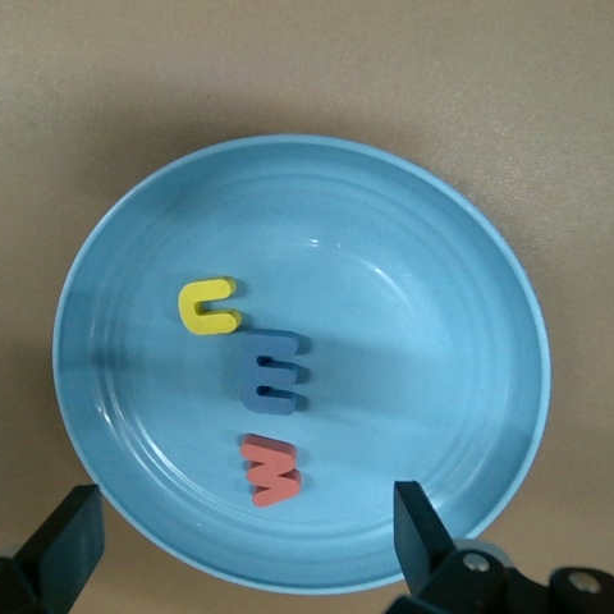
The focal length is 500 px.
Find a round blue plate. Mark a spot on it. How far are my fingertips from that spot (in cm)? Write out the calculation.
Where the fingertips would meet: pixel (249, 489), depth ≈ 16.4 cm
Round blue plate: pixel (470, 294), depth ≈ 19.3 cm
Ahead = object depth - fingertip depth = 19.3 - 16.4 = 2.9 cm
Right of the fingertips ≈ 8.4 cm
Down from the fingertips ≈ -6.5 cm
Total distance = sqrt(ahead^2 + right^2 + down^2) = sqrt(2.9^2 + 8.4^2 + (-6.5)^2) = 11.0 cm
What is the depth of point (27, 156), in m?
0.209
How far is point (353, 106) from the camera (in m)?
0.187
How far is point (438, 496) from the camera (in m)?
0.215
